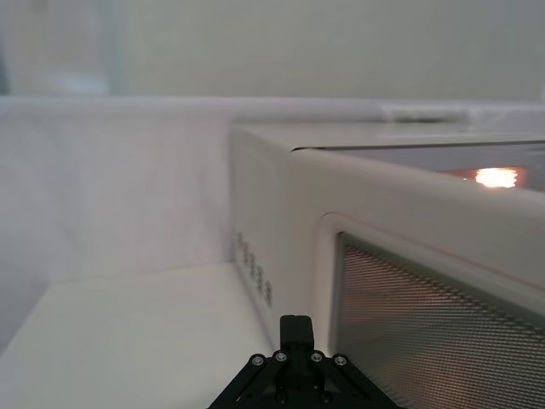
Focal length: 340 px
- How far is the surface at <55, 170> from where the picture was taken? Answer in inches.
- Around 19.8 inches
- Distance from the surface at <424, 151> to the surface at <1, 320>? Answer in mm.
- Around 672 millimeters
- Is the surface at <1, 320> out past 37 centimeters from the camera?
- Yep
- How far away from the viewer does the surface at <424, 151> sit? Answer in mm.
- Around 305 millimeters
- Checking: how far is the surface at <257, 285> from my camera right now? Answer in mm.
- Around 460 millimeters
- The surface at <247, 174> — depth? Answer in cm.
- Around 46.2 centimeters
